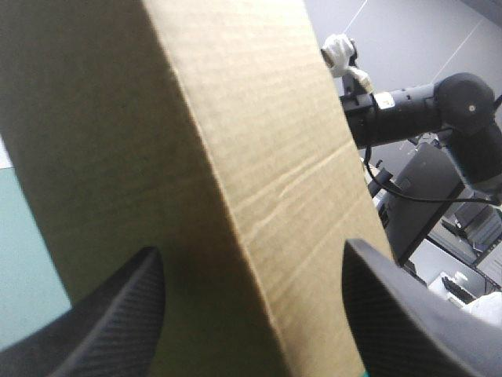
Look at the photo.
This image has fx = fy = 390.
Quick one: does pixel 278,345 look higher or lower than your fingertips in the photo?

lower

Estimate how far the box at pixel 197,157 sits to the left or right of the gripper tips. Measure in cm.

left: 1.6 cm

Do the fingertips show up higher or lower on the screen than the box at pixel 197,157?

lower

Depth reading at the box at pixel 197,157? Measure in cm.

11.1 cm

